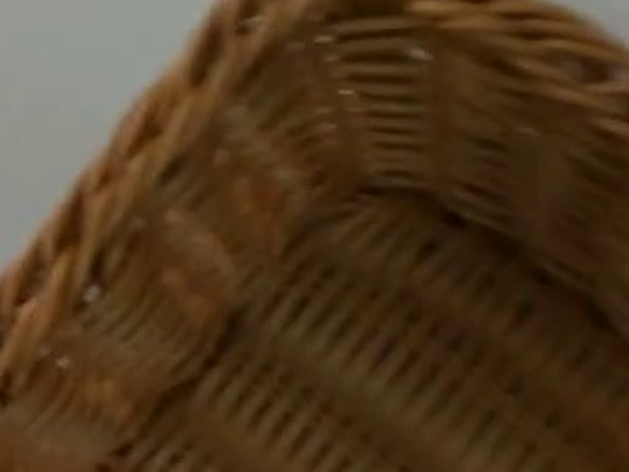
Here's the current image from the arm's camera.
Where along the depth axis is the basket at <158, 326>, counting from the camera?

0.238 m

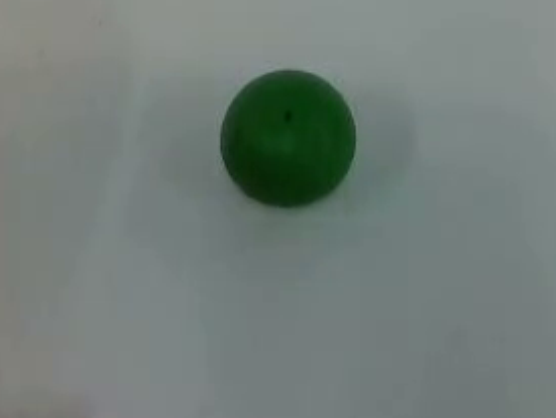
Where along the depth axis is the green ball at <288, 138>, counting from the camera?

0.388 m

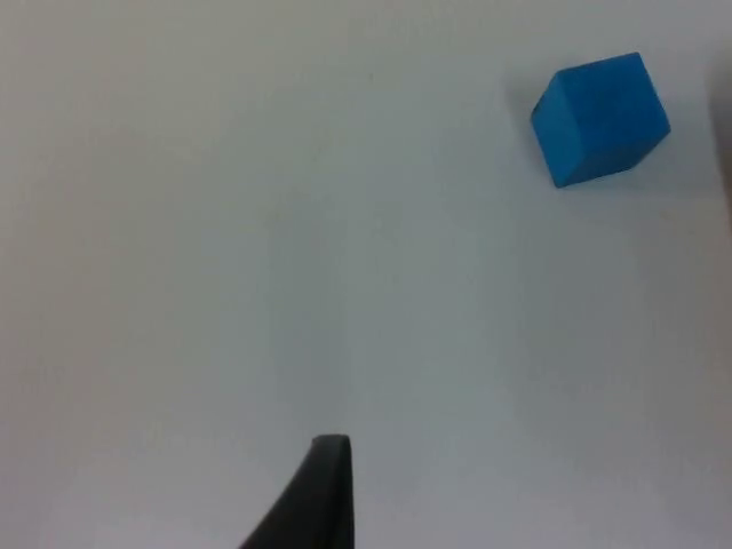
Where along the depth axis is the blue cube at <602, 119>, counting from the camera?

0.373 m

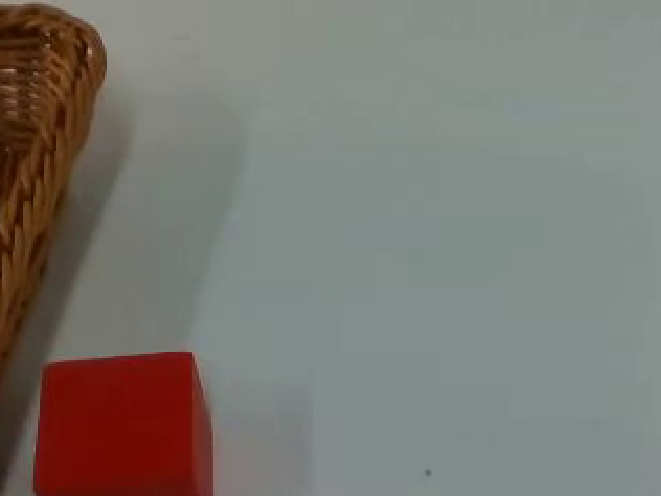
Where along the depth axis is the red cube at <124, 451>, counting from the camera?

0.404 m

